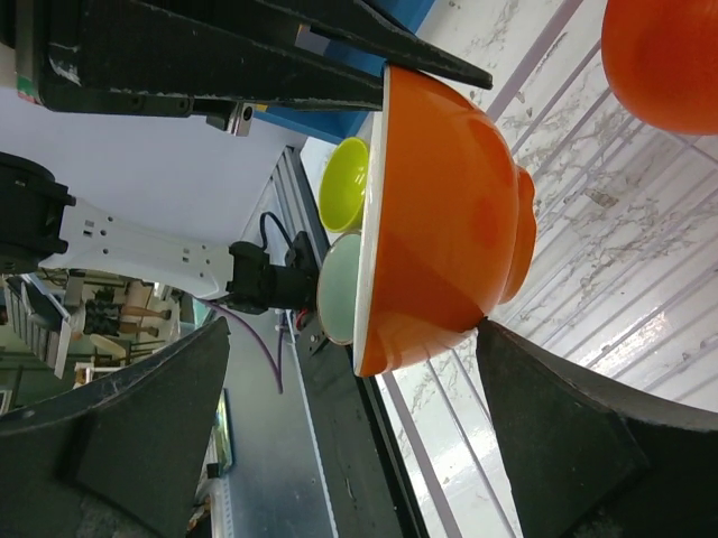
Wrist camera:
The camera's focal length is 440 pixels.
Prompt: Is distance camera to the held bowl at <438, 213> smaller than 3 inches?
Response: No.

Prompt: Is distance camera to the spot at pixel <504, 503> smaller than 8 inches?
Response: No.

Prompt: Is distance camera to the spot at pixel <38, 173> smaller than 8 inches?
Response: No.

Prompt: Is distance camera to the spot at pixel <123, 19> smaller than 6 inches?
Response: Yes.

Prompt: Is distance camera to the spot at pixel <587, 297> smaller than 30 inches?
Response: Yes.

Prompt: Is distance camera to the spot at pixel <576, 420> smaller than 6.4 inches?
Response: Yes.

